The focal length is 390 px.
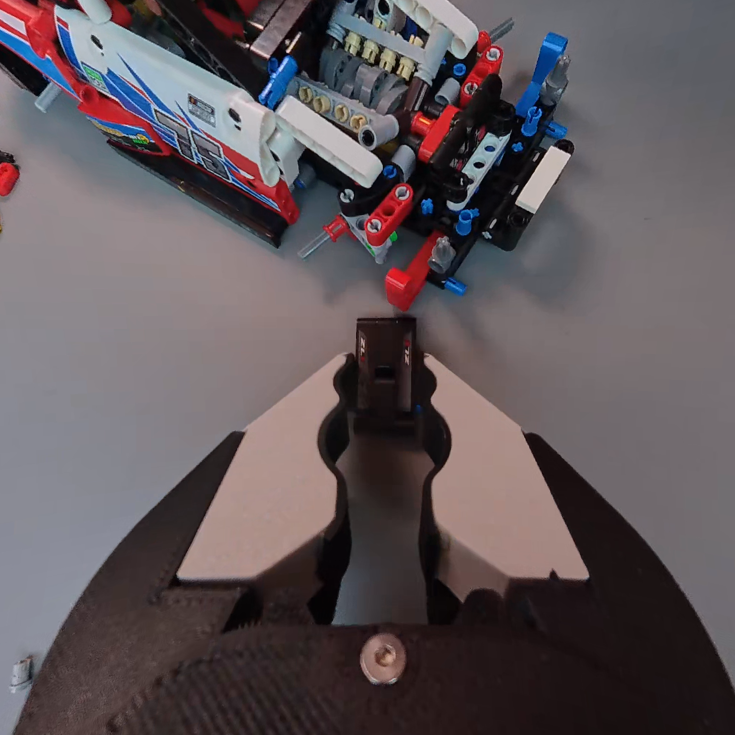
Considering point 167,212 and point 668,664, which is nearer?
point 668,664

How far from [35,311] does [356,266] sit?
0.149 m

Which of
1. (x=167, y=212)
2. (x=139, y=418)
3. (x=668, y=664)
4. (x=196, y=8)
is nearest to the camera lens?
(x=668, y=664)

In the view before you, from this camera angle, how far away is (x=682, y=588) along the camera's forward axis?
0.405 ft

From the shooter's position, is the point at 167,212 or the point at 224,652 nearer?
the point at 224,652

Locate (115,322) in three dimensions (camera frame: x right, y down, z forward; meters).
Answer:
(-0.111, -0.019, 0.180)

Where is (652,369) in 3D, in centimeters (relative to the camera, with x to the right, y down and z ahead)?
(11.0, 0.2, 14.2)

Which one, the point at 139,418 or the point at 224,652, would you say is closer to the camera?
the point at 224,652

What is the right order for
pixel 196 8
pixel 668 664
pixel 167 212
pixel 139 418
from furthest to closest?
pixel 167 212, pixel 139 418, pixel 196 8, pixel 668 664

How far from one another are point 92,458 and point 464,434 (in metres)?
0.159

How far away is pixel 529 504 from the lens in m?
0.073

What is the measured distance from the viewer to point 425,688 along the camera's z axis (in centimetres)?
4.4

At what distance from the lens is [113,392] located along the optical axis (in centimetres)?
17.2

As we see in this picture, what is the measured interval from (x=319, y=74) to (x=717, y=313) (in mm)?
177

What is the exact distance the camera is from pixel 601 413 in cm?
14.1

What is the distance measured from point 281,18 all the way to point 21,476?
7.95 inches

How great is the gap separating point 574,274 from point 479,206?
0.047 metres

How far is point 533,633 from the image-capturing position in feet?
0.176

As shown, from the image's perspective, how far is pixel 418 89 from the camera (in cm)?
14.7

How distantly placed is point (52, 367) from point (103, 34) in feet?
0.425

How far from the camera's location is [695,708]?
44 mm

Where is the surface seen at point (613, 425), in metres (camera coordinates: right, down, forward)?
(0.094, 0.023, 0.140)

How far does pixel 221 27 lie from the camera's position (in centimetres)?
17.4
